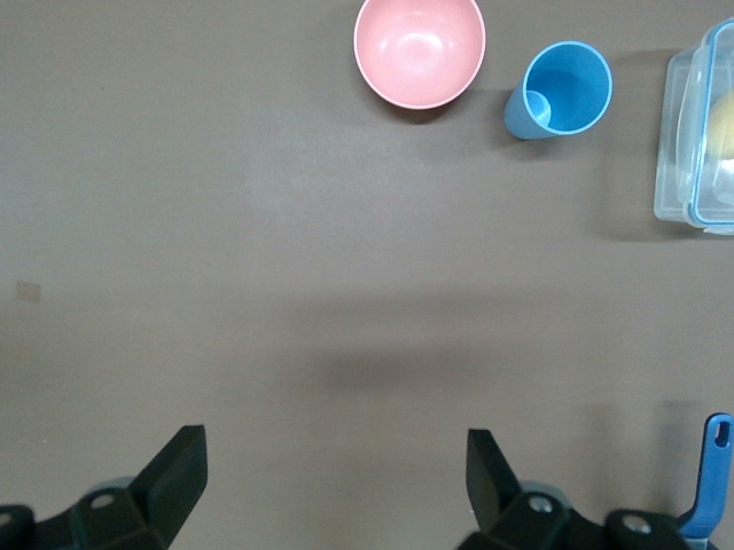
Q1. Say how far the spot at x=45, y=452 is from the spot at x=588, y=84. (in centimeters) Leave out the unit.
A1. 77.1

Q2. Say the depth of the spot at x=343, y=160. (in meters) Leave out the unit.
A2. 0.521

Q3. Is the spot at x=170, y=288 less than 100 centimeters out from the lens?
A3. Yes

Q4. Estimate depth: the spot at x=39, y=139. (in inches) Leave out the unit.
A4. 20.3

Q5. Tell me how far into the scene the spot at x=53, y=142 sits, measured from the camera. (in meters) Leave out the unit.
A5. 0.517

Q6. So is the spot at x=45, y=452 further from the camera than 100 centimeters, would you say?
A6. No

